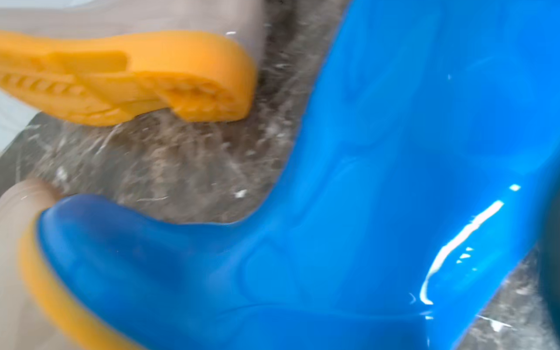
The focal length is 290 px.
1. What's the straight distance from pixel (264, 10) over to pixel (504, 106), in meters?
0.172m
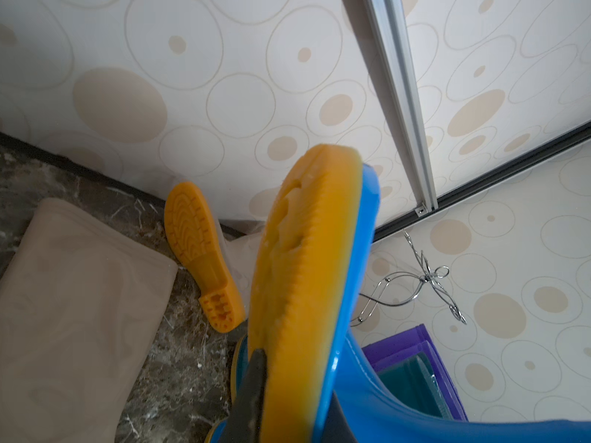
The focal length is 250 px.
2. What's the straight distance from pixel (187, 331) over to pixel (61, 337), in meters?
0.166m
